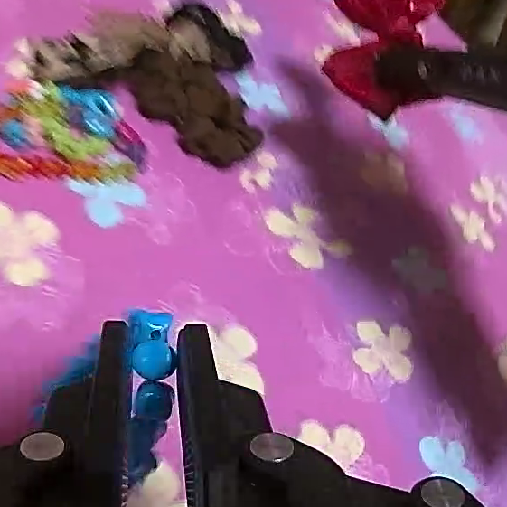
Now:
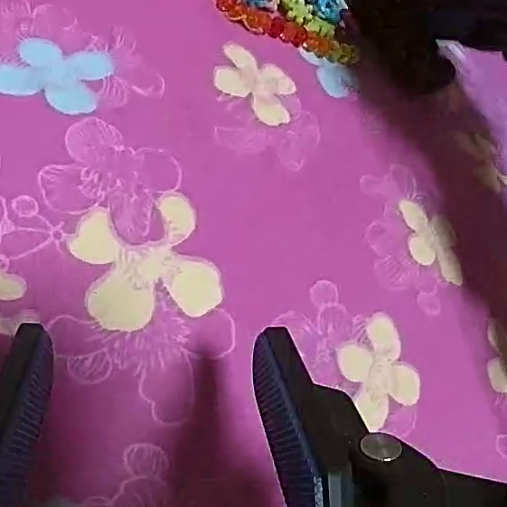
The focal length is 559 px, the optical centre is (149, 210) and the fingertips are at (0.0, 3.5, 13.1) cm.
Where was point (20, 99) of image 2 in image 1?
out of view
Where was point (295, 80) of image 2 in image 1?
[58, 222]
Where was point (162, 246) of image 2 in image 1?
out of view
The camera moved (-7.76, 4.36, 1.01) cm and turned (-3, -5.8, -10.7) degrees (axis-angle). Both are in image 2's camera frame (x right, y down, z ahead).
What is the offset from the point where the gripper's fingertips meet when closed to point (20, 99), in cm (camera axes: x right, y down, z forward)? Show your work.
Match in image 1: out of view, so can't triangulate
Depth: about 17.3 cm
Right of the camera = (x - centre x) * depth / focal length = (20 - 149) * 17.3 / 559 = -4.0 cm
Down from the camera = (y - centre y) * depth / focal length = (99 - 210) * 17.3 / 559 = -3.4 cm
Offset = (right, down, depth) - fingertips = (-4.0, -3.4, 17.3) - (0.0, 3.5, 13.1) = (-4.0, -6.9, 4.2) cm
Would closing now pinch that exact spot? no
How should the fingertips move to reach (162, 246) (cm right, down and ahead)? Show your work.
Match in image 1: out of view, so can't triangulate
Depth: about 16.4 cm
Right of the camera = (x - centre x) * depth / focal length = (162 - 149) * 16.4 / 559 = 0.4 cm
Down from the camera = (y - centre y) * depth / focal length = (246 - 210) * 16.4 / 559 = 1.1 cm
Offset = (right, down, depth) - fingertips = (0.4, 1.1, 16.4) - (0.0, 3.5, 13.1) = (0.4, -2.4, 3.3) cm
Would closing now pinch that exact spot? no
